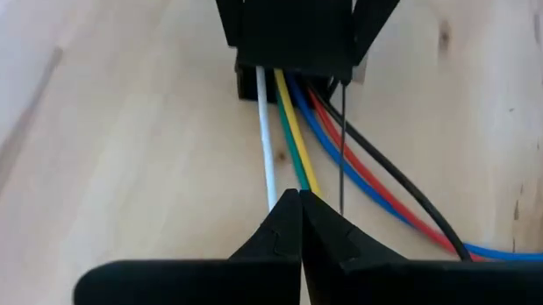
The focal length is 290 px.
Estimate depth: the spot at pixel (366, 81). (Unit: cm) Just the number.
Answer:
17.7
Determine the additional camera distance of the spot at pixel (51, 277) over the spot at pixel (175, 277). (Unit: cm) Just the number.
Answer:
9.9
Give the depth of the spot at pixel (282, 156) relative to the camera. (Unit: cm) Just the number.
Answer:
15.9
